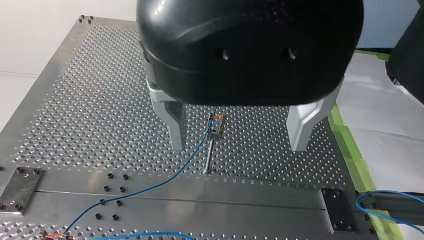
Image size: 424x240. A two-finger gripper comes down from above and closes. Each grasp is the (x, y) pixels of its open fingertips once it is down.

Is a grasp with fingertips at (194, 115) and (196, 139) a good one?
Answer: No

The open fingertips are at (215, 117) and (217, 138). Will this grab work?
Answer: Yes

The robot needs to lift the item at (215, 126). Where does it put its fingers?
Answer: [[202, 127], [226, 129]]

